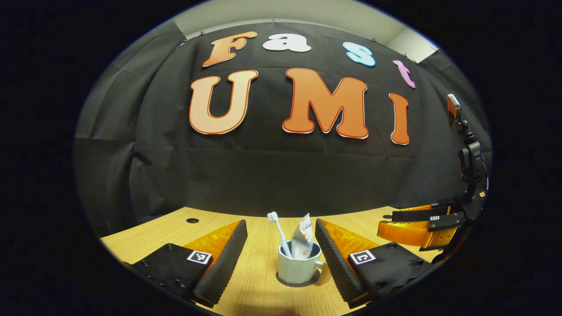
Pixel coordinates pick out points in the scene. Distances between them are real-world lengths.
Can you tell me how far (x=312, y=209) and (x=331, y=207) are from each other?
0.303 ft

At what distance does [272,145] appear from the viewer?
0.542m

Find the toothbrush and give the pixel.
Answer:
(285, 246)

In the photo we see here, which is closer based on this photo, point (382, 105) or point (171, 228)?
point (171, 228)

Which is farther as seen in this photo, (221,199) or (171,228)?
(221,199)

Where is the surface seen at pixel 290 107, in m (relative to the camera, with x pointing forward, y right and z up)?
(0.532, 0.041, 0.247)

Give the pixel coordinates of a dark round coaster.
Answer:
(293, 283)

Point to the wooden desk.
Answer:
(259, 285)

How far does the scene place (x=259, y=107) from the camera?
52.8cm

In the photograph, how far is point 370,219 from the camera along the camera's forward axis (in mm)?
489

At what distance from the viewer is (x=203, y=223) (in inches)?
18.20

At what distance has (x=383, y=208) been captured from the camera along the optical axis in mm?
594

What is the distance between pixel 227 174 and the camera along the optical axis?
54.8cm

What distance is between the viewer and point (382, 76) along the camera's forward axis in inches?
20.08

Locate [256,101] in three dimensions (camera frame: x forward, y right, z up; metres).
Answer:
(0.526, -0.100, 0.277)

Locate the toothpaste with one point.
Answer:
[304,239]

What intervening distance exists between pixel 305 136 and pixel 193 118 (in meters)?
0.497

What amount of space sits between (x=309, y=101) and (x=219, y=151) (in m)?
0.440

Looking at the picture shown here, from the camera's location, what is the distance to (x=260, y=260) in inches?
10.80

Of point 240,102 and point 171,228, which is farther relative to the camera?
point 240,102

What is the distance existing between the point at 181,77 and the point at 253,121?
1.781 feet
